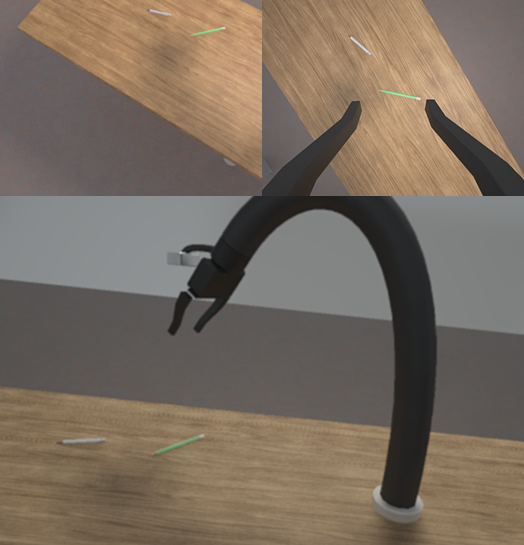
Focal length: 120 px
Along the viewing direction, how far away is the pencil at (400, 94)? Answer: 35.8 centimeters
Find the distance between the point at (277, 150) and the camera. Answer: 150.3 centimeters
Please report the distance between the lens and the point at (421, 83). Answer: 35.3 centimeters
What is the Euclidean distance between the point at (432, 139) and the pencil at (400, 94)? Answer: 17.4 centimeters
